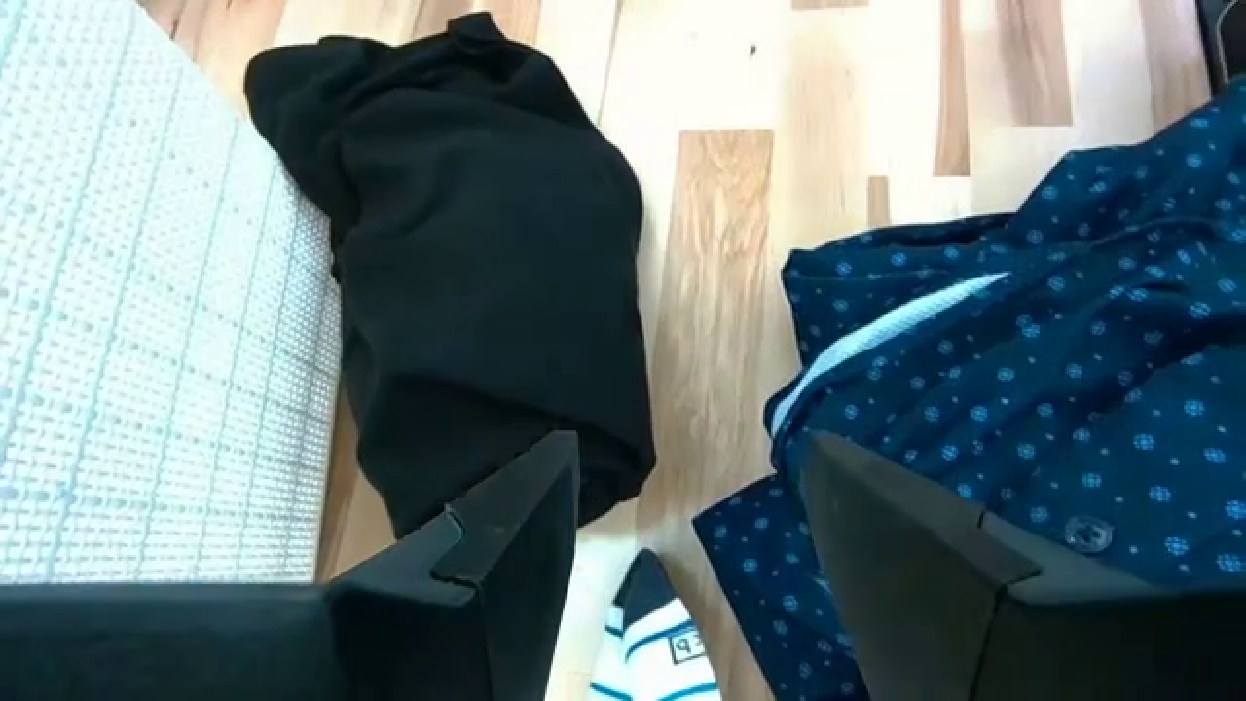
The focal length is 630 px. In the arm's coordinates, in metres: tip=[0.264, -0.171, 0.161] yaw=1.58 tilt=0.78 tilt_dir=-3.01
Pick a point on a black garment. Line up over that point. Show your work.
Black garment: at (487, 254)
Spot straight below the gripper: (703, 565)
Error right in the picture: about -0.071 m
Error up in the picture: about 0.099 m
Picture right, in the arm's axes = (cos(yaw), sin(yaw)) = (cos(1.58), sin(1.58)) = (-0.009, 1.000)
Picture up, in the arm's axes = (-sin(yaw), cos(yaw)) = (-1.000, -0.009)
Move = error right * picture right + error up * picture up = -0.071 * (-0.009, 1.000) + 0.099 * (-1.000, -0.009) = (-0.098, -0.072) m
Goal = tip + move = (0.264, -0.171) + (-0.098, -0.072) = (0.166, -0.243) m
Distance to move = sqrt((-0.098)^2 + (-0.072)^2) = 0.122 m
Lined up to begin with (within 0.02 m)? 0.122 >= 0.02, so no
